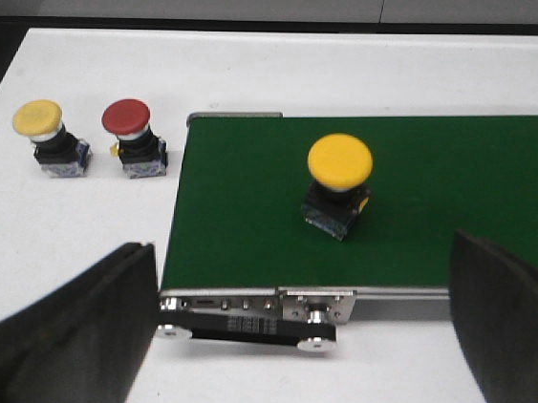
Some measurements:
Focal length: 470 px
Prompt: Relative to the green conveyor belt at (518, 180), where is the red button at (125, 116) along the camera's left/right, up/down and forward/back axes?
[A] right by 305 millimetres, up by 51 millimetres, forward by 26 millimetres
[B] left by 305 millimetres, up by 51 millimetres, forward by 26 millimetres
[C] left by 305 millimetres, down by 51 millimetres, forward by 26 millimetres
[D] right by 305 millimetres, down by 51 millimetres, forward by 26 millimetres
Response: B

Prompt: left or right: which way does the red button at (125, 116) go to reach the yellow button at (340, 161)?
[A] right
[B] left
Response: A

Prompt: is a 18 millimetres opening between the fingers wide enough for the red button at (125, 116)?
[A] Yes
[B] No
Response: B

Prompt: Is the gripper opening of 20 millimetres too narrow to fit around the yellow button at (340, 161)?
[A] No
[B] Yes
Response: B

